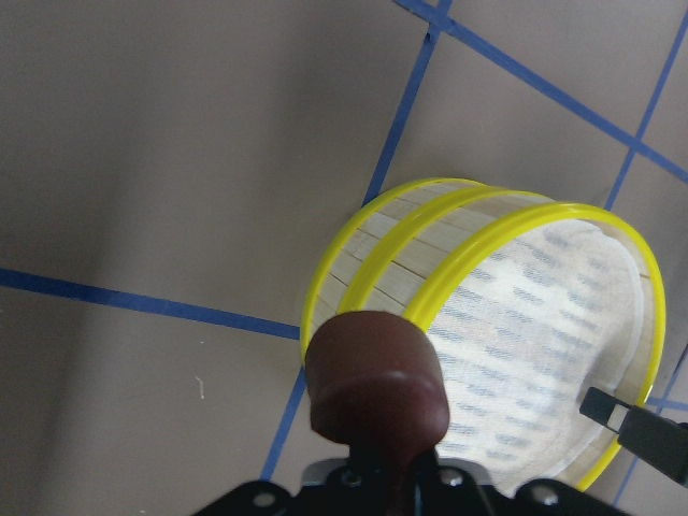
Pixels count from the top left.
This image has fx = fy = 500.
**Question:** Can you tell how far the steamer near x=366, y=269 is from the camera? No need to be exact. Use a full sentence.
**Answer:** From where the picture was taken, the steamer near x=366, y=269 is about 30 cm away.

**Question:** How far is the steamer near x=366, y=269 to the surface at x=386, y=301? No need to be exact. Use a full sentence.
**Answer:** Taking depth into account, the steamer near x=366, y=269 and the surface at x=386, y=301 are 3 cm apart.

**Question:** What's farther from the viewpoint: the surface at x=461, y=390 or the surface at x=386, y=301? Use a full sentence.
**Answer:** As for the surface at x=461, y=390 and the surface at x=386, y=301, the farther away is the surface at x=461, y=390.

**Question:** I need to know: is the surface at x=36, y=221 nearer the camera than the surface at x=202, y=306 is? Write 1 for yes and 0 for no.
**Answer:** 1

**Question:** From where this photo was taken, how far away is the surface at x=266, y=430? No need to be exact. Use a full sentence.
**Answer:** The estimated depth of the surface at x=266, y=430 from the camera is 37 cm.

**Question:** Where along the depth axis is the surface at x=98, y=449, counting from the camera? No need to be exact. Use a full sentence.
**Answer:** In camera coordinates, the surface at x=98, y=449 has a depth of 32 cm.

